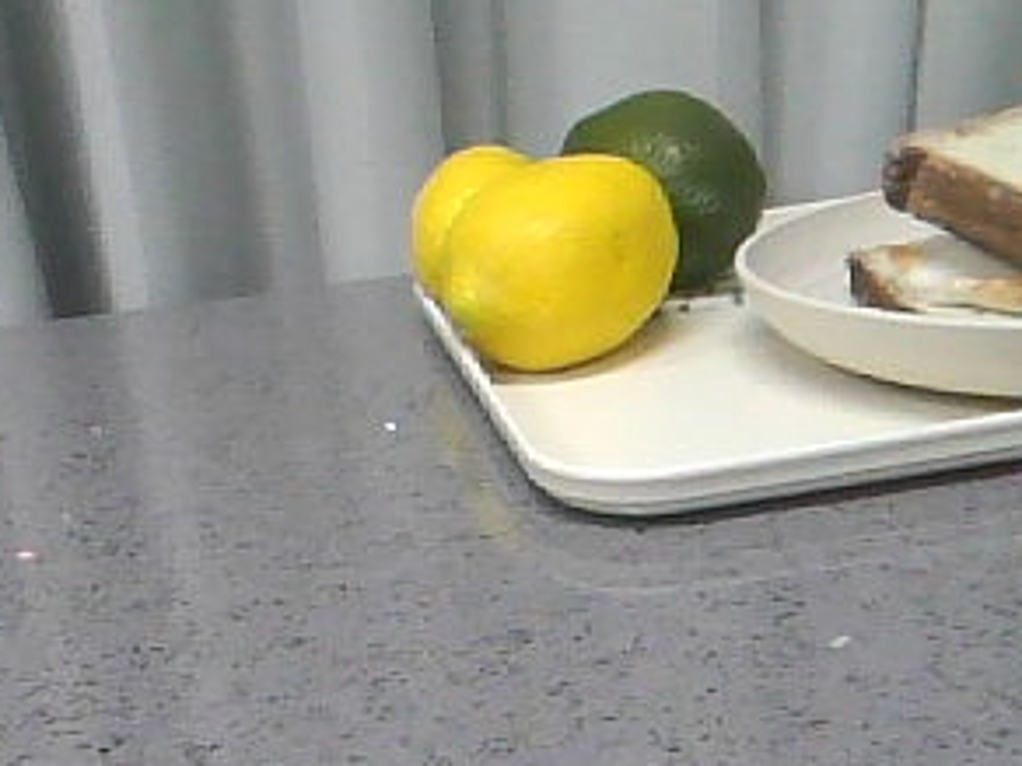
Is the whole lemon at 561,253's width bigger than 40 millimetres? Yes
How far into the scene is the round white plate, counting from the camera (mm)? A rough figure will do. 557 millimetres
